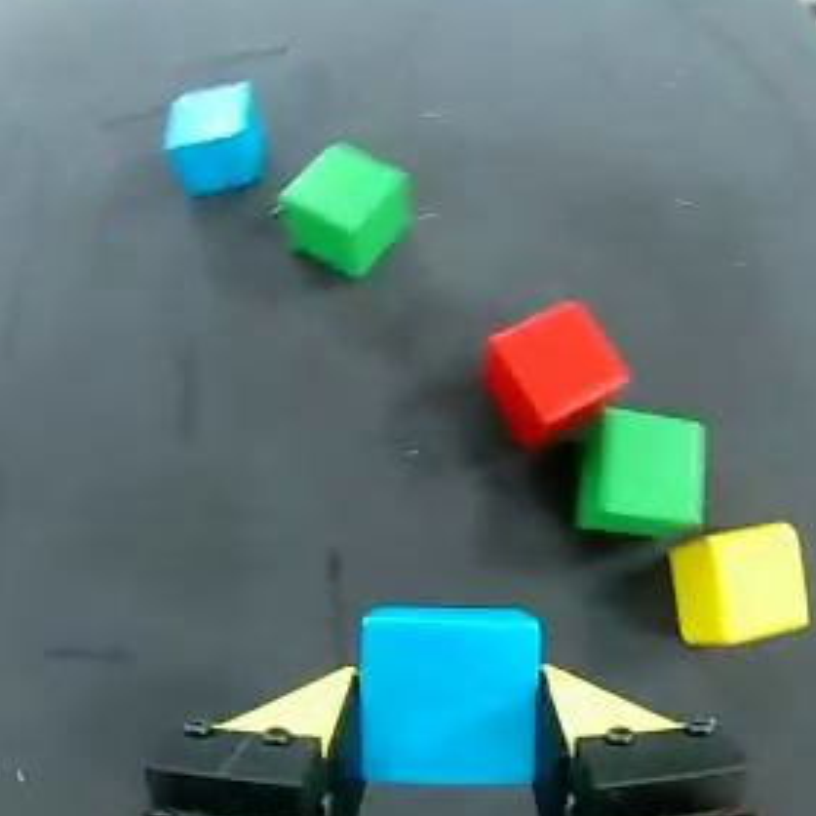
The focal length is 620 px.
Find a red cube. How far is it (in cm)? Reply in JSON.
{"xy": [554, 367], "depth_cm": 17.5}
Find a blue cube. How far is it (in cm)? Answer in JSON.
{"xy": [454, 688], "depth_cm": 9.7}
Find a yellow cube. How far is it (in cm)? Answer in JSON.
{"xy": [738, 580], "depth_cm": 15.9}
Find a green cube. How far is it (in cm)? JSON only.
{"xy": [644, 475], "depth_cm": 16.6}
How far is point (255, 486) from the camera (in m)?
0.19
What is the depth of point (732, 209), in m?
0.23
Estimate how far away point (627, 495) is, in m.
0.16
